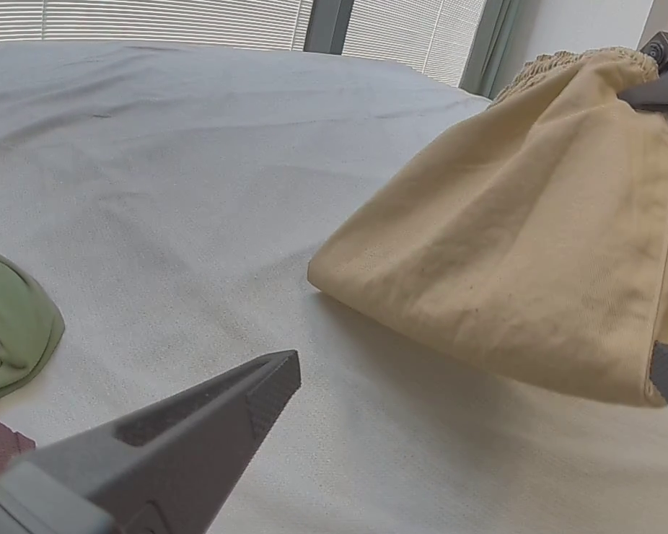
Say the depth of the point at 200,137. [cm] 49.2 centimeters
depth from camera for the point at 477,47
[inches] 65.7 inches
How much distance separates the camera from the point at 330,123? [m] 0.628 meters
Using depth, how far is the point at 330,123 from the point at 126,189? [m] 0.371 meters
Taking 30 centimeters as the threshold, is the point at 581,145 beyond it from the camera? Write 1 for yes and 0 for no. 0
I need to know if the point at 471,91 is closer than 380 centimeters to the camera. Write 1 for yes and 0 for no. 1
